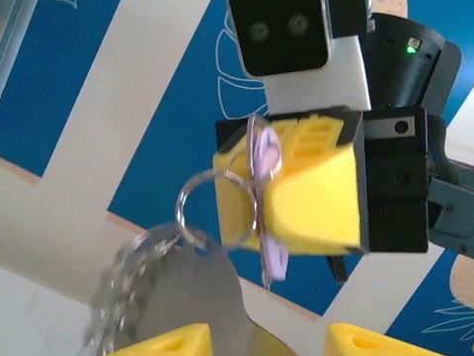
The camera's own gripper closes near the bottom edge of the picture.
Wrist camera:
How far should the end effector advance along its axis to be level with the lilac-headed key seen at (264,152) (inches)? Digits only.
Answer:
1.7
